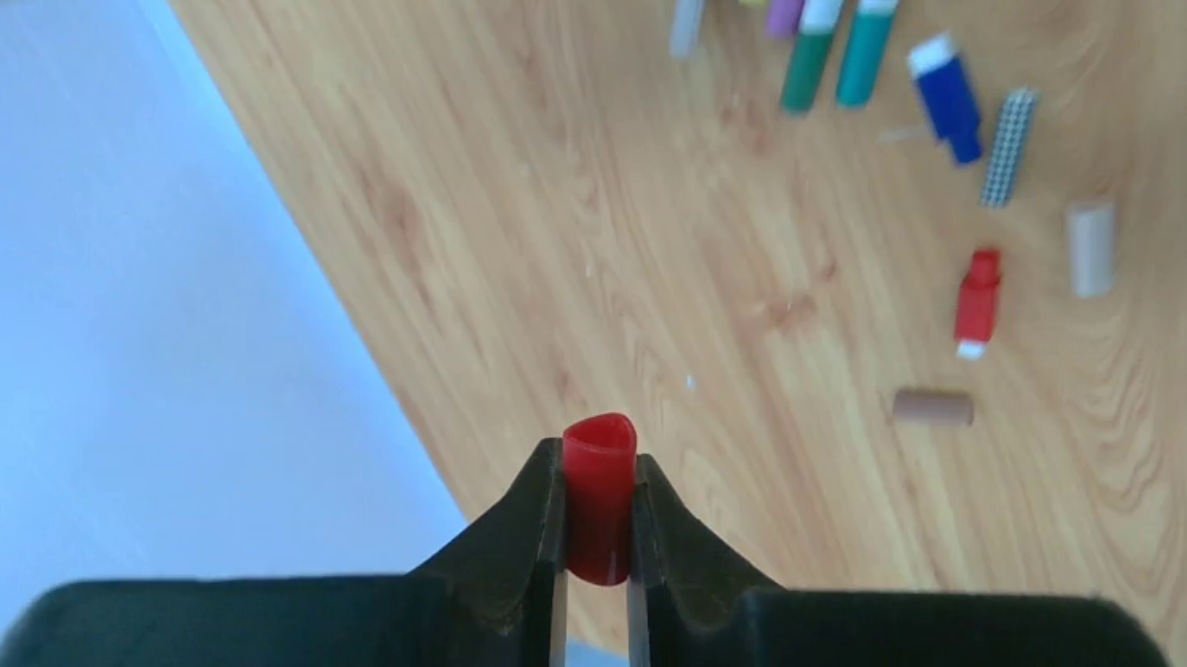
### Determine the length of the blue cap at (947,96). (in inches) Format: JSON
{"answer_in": 1.6}

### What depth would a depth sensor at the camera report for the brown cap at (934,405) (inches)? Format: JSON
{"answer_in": 11.4}

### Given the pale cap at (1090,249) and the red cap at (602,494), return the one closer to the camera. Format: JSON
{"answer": "red cap"}

